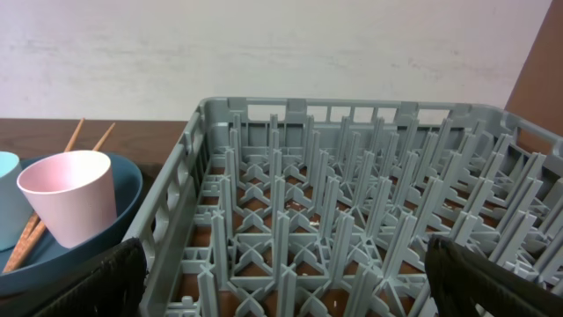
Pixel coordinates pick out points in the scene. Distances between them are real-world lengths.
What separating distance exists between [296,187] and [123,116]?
1.391 ft

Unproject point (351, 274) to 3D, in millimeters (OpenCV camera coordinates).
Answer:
(71, 114, 277)

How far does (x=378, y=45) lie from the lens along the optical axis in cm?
53.8

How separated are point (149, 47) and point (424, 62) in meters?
0.526

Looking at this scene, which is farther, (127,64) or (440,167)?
(127,64)

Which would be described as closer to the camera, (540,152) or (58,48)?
(540,152)

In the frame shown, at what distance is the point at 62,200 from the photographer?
0.822ft

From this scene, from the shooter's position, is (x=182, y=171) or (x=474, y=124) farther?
(x=474, y=124)

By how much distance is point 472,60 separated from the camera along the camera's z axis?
556 millimetres

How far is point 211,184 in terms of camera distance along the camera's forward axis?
387 mm

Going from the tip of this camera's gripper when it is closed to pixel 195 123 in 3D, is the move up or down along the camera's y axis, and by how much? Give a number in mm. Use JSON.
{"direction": "up", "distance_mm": 77}

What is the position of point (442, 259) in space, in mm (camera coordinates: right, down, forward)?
(50, 31, 86)

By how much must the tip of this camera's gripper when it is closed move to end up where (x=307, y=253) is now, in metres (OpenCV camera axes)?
(0.029, 0.061, 0.190)

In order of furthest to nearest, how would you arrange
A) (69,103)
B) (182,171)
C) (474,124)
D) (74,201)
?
(69,103) > (474,124) > (182,171) > (74,201)

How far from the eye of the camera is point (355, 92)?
0.581 m

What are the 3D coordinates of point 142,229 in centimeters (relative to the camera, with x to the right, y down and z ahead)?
(-9.5, 5.0, 19.9)

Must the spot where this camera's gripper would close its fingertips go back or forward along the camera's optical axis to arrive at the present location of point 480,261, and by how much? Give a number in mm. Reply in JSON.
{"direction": "back", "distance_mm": 21}

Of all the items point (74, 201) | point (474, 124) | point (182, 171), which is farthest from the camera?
point (474, 124)

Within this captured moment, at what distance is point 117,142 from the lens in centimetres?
51.1

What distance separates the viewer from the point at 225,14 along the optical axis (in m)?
0.507

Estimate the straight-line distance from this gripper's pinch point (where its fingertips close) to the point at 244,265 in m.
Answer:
0.198

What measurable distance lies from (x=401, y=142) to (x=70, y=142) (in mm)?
498

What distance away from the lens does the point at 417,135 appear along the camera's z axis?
456mm

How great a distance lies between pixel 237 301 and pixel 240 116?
0.866ft

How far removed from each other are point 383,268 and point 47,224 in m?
0.326

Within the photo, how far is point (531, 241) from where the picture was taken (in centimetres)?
30.9

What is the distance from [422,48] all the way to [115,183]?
0.572 metres
